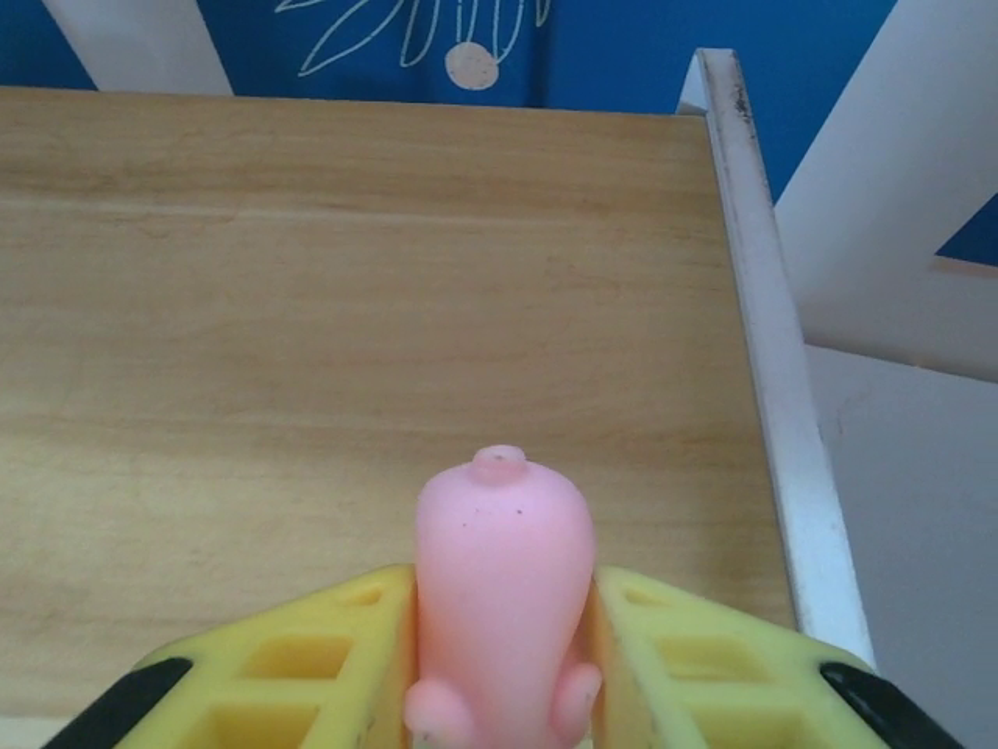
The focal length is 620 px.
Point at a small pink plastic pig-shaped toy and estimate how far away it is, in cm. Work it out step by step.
Position in the image: (504, 526)
Edges: (418, 597), (587, 597)
Apparent size = 587 - 418 = 169 px
True size ~ 2.3 cm
Depth = focal length * true size / apparent size = 620 * 2.3 / 169 = 8.4 cm
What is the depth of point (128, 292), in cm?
17.1
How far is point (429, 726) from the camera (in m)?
0.076
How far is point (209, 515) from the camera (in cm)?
14.2
